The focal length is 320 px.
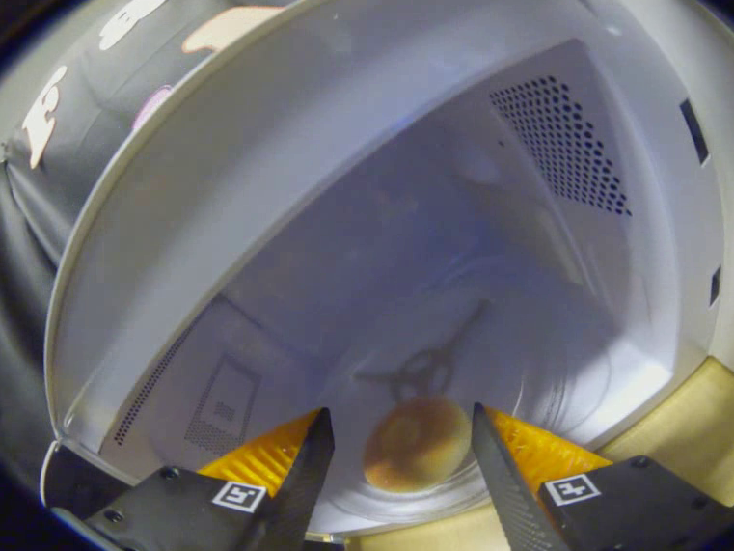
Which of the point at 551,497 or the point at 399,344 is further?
the point at 399,344

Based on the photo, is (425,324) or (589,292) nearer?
(589,292)

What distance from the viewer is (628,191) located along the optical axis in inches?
2.52

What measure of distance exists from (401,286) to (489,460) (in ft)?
0.700

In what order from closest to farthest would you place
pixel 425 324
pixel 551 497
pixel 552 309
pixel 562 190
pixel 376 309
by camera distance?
1. pixel 551 497
2. pixel 562 190
3. pixel 552 309
4. pixel 425 324
5. pixel 376 309

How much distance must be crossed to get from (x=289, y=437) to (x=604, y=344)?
0.175 meters

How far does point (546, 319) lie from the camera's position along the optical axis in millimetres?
179

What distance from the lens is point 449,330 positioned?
240 millimetres

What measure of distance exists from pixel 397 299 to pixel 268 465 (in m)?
0.229

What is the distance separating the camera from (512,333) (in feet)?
0.637

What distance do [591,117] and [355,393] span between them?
26.9 cm

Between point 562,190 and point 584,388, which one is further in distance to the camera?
point 584,388

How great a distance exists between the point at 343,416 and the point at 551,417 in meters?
0.168

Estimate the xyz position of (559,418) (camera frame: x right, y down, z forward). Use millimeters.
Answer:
(104, 90, 128)

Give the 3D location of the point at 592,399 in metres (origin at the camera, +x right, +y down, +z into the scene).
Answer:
(0.121, 0.077, 0.122)

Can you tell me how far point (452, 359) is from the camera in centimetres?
21.7

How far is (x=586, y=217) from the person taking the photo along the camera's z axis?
0.317 feet

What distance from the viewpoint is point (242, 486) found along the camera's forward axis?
0.064 m

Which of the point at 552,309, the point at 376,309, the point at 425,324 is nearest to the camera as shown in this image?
the point at 552,309

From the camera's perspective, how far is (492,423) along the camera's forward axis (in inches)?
4.33

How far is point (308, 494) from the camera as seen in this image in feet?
0.280

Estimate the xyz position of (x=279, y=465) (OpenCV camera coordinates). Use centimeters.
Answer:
(-3.3, 7.5, 8.7)

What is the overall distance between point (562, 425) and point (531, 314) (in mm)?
92
